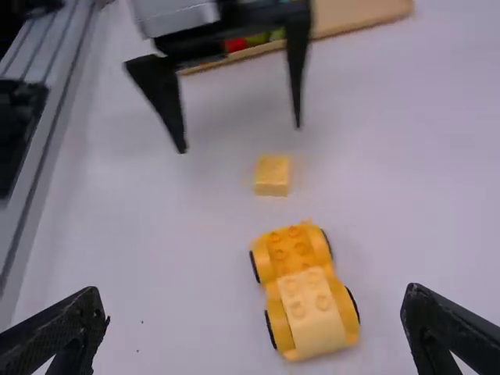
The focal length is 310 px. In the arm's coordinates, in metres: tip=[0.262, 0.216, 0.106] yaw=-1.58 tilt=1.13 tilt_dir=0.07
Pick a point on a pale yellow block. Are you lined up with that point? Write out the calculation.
Pale yellow block: at (313, 316)
Where the gripper would land if it went straight down: (287, 368)
Offset right in the image ~ 0.020 m
Offset up in the image ~ 0.025 m
Image right, in the arm's axes = (cos(yaw), sin(yaw)) = (cos(-1.58), sin(-1.58)) = (-0.009, -1.000)
Image up, in the arm's axes = (-sin(yaw), cos(yaw)) = (1.000, -0.009)
Move = offset right * image right + offset up * image up = 0.020 * (-0.009, -1.000) + 0.025 * (1.000, -0.009) = (0.025, -0.020) m
Target = tip + move = (0.262, 0.216) + (0.025, -0.020) = (0.287, 0.196) m
Length of the move = sqrt(0.025**2 + (-0.020)**2) = 0.032 m
Lined up (within 0.02 m)? 0.032 >= 0.02, so no
